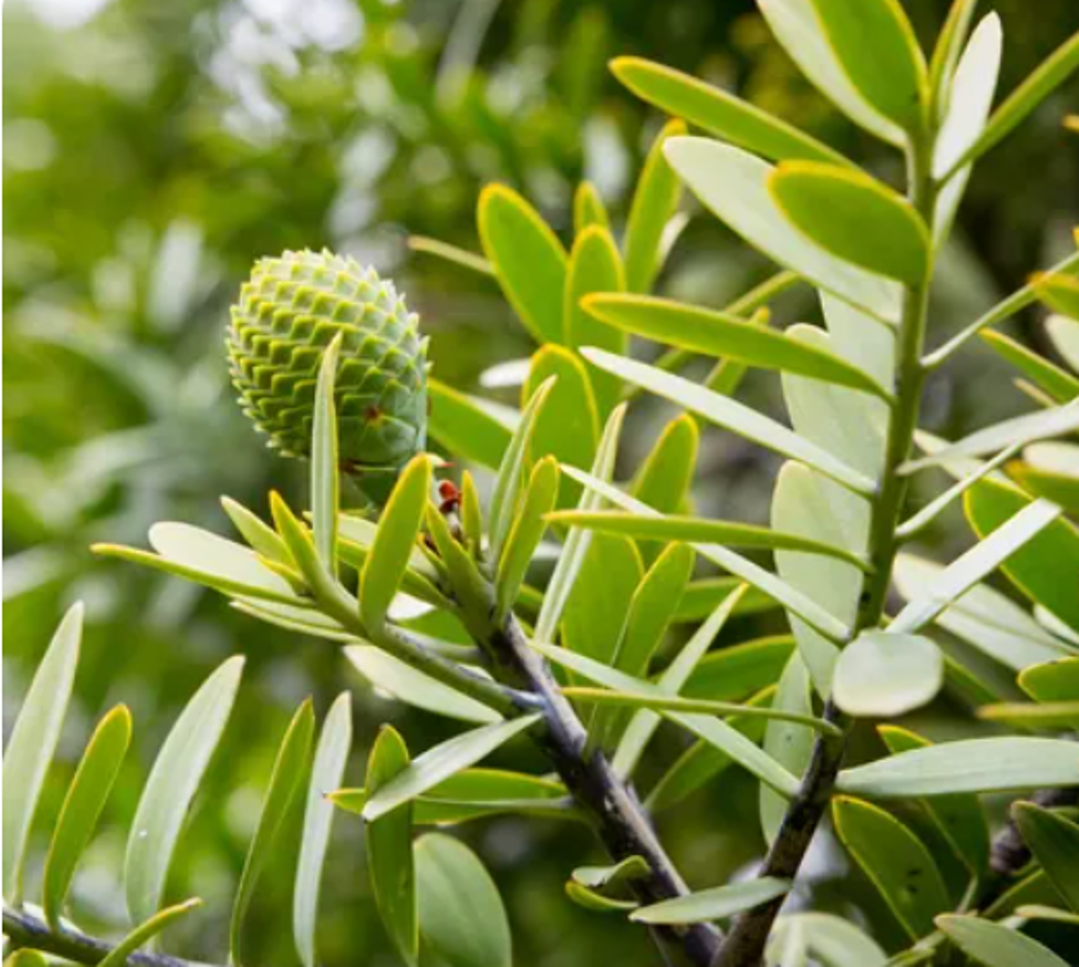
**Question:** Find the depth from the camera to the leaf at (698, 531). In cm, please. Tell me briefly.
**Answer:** The leaf at (698, 531) is at a depth of 22.8 cm.

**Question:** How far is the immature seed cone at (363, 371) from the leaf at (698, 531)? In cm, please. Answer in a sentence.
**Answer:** A string stretched from the immature seed cone at (363, 371) to the leaf at (698, 531) would measure 6.4 cm.

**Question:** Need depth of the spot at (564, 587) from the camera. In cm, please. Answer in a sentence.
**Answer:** From where the picture was taken, the spot at (564, 587) is about 26.9 cm away.

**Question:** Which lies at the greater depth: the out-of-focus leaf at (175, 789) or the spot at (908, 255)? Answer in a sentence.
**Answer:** Between the out-of-focus leaf at (175, 789) and the spot at (908, 255), the one lying at greater depth is the out-of-focus leaf at (175, 789).

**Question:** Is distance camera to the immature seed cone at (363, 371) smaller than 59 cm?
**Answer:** yes

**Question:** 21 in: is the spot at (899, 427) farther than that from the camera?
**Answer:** no

